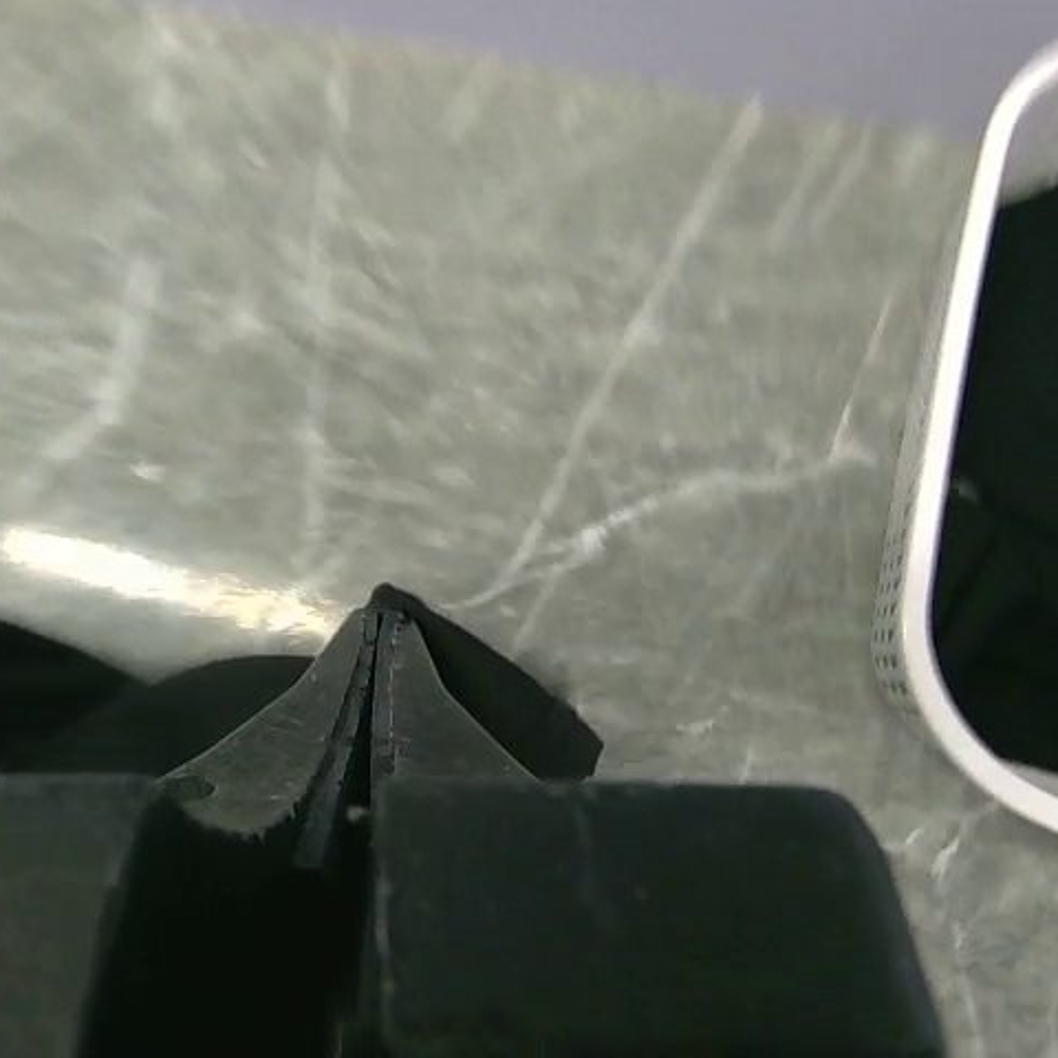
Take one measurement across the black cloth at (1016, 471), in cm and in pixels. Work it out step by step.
Physical span ≈ 27.4 cm
Edges: (1016, 203), (1016, 761)
Span in pixels = 761 - 203 = 558 px
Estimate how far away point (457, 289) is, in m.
0.473
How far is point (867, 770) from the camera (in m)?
0.405
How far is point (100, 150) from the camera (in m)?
0.507
